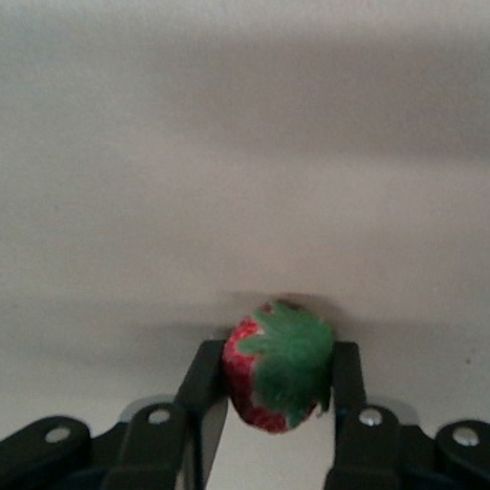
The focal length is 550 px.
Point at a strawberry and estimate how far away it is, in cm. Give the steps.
Position in the image: (279, 372)
Edge pixels: (270, 431), (283, 301)
Span in pixels = sqrt((283 - 270)**2 + (431 - 301)**2) = 131 px
True span ~ 3.3 cm
Depth = focal length * true span / span in pixels = 550 * 3.3 / 131 = 13.9 cm
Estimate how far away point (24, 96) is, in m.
0.14
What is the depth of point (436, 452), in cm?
11.0
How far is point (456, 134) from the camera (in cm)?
14.0
